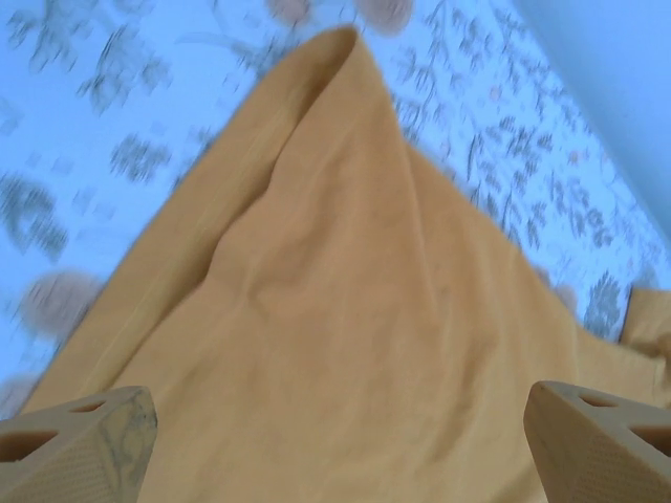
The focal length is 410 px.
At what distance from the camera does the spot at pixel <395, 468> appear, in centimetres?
25.7

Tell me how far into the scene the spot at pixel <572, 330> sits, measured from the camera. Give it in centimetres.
33.5

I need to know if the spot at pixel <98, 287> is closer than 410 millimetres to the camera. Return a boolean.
True

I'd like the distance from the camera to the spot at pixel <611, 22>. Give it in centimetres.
28.1

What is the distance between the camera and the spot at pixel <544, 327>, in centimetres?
31.6

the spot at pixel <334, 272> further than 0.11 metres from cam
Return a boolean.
True

